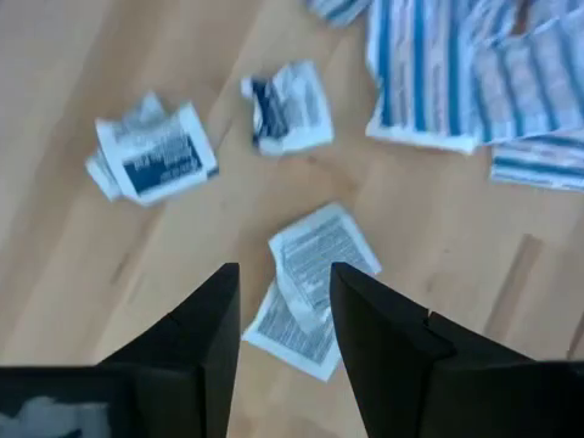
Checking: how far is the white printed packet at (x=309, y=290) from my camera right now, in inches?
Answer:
8.1
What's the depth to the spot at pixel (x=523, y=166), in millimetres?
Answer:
219
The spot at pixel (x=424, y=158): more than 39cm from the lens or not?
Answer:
No
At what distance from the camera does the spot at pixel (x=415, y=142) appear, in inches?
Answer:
8.0
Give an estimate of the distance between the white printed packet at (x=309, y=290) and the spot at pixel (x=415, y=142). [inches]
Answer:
3.6
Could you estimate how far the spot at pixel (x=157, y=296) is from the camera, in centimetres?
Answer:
20.0
